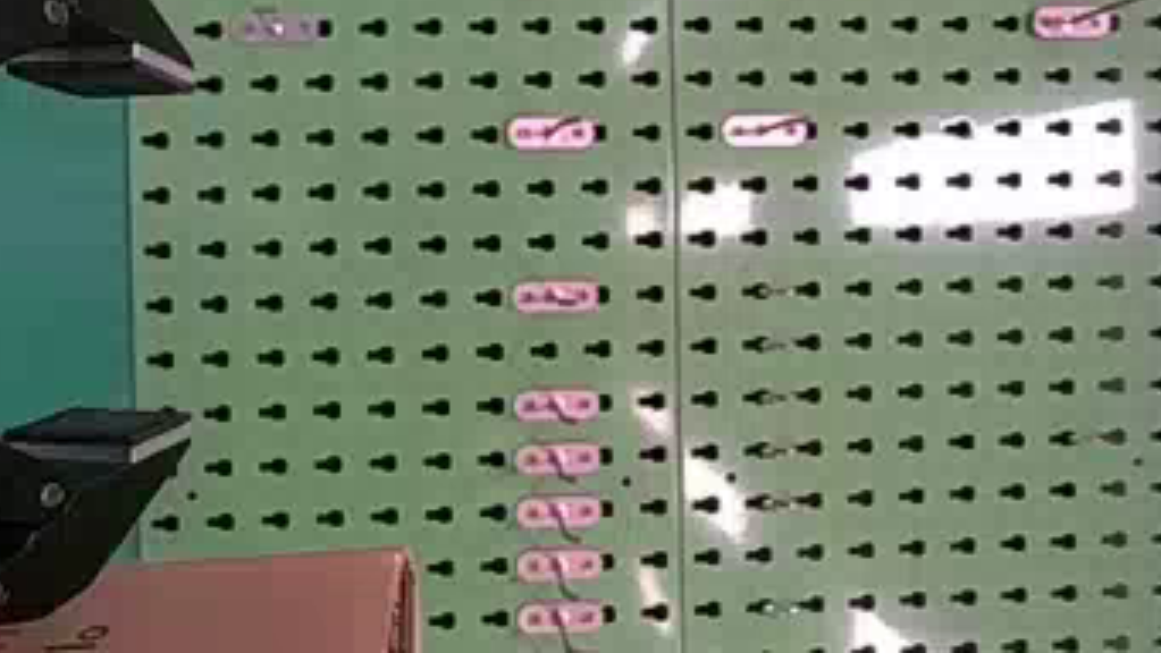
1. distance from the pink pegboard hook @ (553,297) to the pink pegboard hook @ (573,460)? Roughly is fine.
About 17 cm.
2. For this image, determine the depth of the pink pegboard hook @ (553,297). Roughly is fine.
About 75 cm.
